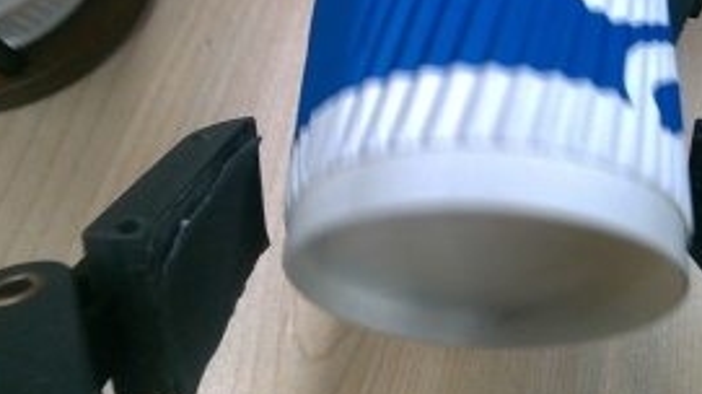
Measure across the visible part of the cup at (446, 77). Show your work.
Actual span: about 5.6 cm
Edge pixels: (304, 77), (677, 77)
Span in the image = 677 - 304 = 373 px
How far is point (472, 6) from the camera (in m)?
0.076
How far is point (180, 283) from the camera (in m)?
0.068
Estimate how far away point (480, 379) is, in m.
0.158
